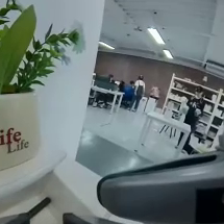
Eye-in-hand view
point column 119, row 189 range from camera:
0.092 m
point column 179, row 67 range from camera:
5.535 m
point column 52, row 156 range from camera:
0.185 m
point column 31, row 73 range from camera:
0.151 m
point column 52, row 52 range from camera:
0.155 m
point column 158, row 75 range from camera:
5.543 m
